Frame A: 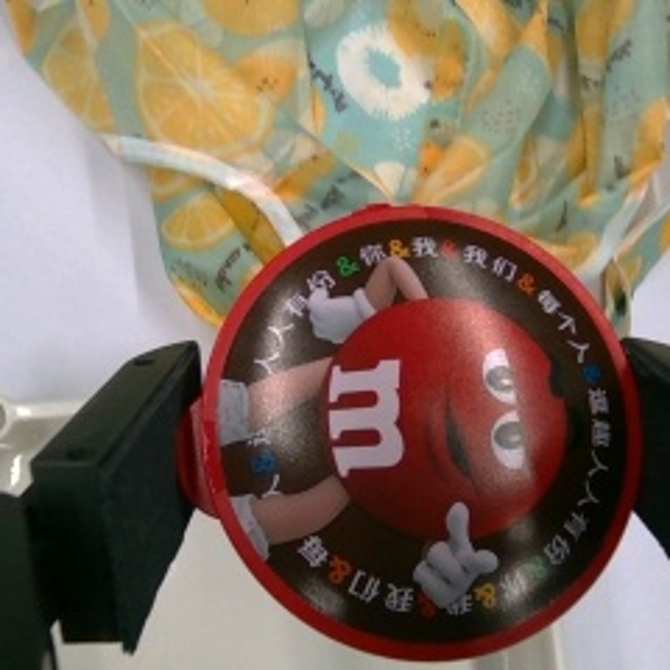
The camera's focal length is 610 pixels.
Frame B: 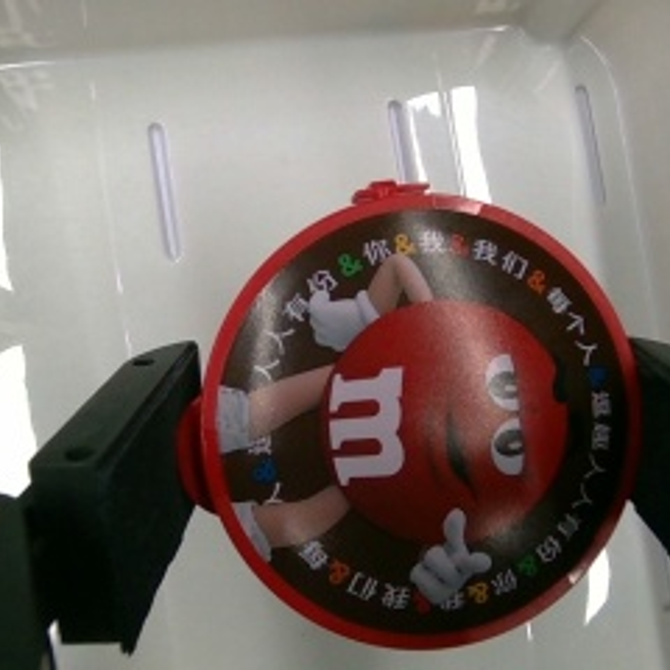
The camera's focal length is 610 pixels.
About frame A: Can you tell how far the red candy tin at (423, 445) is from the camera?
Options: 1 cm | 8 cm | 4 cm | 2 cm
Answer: 8 cm
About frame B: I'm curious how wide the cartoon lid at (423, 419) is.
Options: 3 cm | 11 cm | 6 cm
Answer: 6 cm
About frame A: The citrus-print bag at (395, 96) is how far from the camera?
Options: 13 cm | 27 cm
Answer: 27 cm
